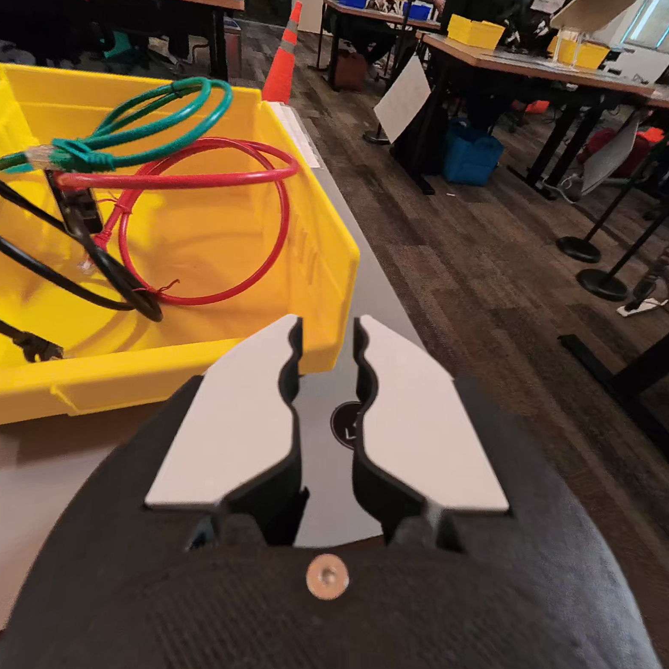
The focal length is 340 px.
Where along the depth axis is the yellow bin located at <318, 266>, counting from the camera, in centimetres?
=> 22
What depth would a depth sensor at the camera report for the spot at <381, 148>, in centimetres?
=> 277
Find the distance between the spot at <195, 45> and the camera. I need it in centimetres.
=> 370
